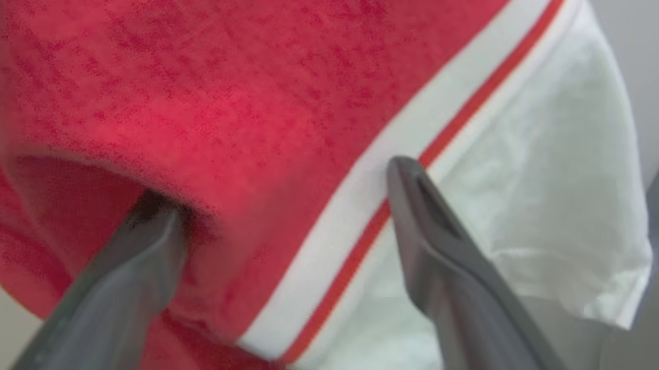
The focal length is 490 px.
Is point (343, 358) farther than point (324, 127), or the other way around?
point (343, 358)

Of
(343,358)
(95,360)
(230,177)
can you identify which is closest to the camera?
(95,360)

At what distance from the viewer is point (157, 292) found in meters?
0.082

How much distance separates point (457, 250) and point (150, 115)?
5.6cm

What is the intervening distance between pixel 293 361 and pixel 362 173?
47 millimetres

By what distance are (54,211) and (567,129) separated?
12.4cm

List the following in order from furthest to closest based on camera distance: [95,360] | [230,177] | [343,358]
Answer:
[343,358] > [230,177] > [95,360]

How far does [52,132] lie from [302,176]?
0.158 ft

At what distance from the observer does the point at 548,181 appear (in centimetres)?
13.5

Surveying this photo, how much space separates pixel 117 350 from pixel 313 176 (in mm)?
51

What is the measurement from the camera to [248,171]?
9.2cm

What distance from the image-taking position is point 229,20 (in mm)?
85

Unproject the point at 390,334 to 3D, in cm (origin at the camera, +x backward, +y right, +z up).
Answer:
(-13.0, 1.6, -3.9)

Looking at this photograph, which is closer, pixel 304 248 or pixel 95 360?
pixel 95 360

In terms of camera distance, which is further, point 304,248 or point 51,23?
point 304,248

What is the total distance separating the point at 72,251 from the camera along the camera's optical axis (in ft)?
0.346

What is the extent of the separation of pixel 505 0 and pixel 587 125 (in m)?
0.044

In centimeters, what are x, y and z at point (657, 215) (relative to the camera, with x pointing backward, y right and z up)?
(-69.9, 45.9, -4.3)

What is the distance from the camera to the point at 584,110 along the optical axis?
123 millimetres

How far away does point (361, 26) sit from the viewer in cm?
9.7

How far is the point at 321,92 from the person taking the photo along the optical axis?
0.099 meters

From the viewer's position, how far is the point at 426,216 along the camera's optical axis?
0.278 ft

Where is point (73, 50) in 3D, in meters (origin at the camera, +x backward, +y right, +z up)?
(-0.072, -0.041, 0.021)
